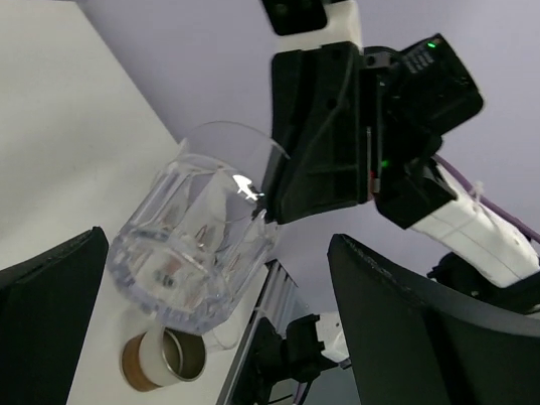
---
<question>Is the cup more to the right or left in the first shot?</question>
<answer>left</answer>
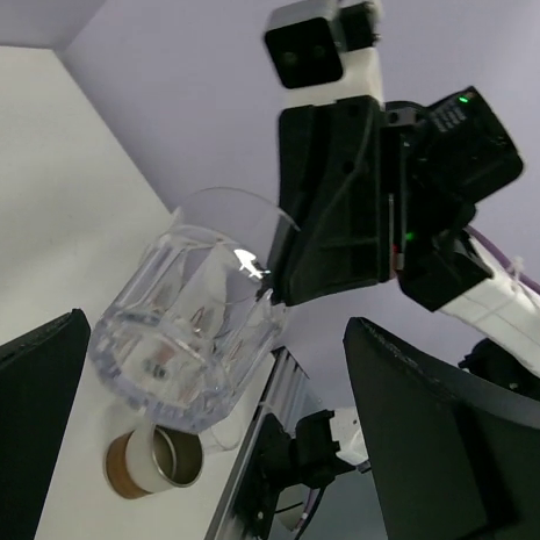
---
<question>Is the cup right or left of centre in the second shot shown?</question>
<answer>left</answer>
